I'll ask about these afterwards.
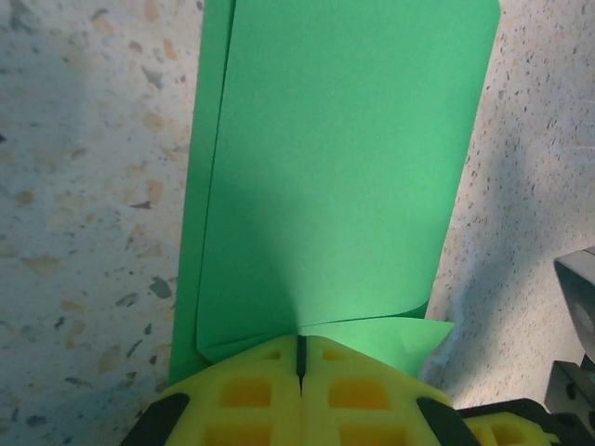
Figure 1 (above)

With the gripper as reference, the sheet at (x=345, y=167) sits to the right.
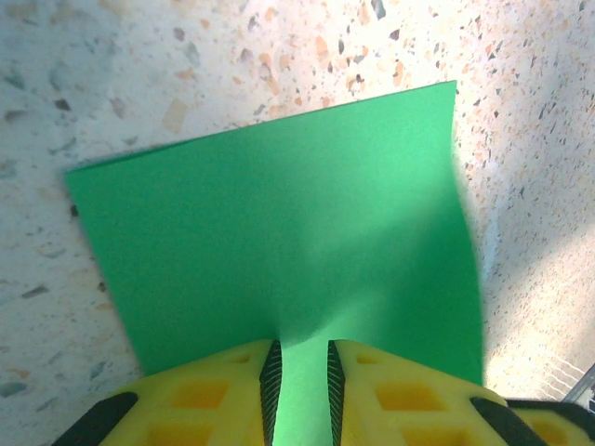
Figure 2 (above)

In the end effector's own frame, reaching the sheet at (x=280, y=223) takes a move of 5 millimetres to the left, 37 millimetres up and 3 millimetres forward.
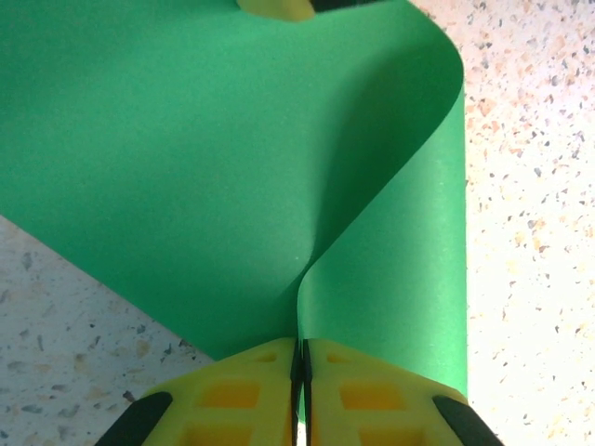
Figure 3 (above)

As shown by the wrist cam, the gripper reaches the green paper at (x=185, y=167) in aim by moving up.
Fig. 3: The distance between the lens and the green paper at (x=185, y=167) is 83 millimetres.
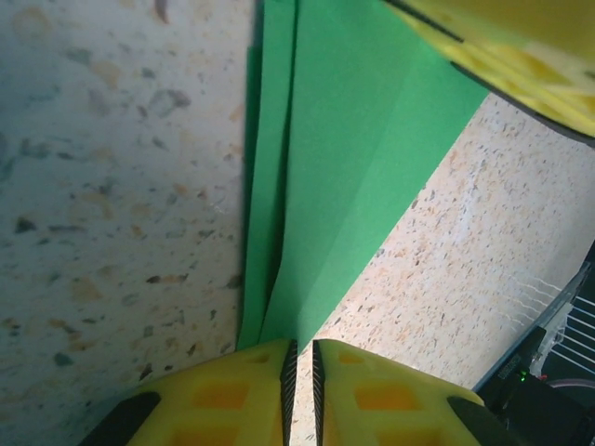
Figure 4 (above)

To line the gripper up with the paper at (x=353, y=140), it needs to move 11 millimetres to the right.
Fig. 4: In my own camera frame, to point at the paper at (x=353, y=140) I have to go up.
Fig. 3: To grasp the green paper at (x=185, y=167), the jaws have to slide left.
